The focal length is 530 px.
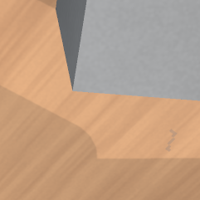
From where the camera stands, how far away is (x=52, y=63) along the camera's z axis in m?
0.120

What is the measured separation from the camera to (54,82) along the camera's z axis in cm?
12.3

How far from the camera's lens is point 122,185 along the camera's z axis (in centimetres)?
14.1

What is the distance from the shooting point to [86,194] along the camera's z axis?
14.1cm
